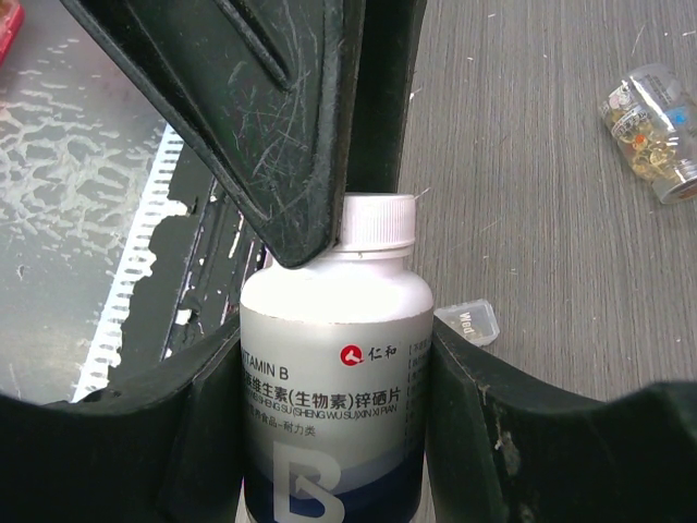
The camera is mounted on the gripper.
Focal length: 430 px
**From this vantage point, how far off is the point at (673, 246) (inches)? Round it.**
12

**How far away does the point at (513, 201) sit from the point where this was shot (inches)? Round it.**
13

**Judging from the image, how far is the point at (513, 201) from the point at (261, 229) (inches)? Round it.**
12

